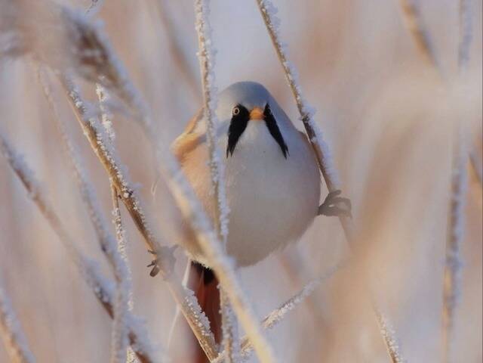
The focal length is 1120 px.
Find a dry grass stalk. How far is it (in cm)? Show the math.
Location: (198, 217)
Edge pixels: (72, 20), (268, 359)
Apparent span = sqrt((268 - 72)**2 + (359 - 20)**2) = 392 px
Physical span ~ 12.1 cm
Distance = focal length * physical span / apparent span = 1120 * 12.1 / 392 = 34.6 cm
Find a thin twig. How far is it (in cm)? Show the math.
Location: (140, 220)
Edge pixels: (63, 77), (215, 356)
Apparent span = sqrt((215 - 63)**2 + (356 - 77)**2) = 318 px
Physical span ~ 12.4 cm
Distance = focal length * physical span / apparent span = 1120 * 12.4 / 318 = 43.7 cm
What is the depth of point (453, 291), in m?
0.40
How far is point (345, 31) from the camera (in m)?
0.64
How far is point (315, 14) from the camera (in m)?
0.66
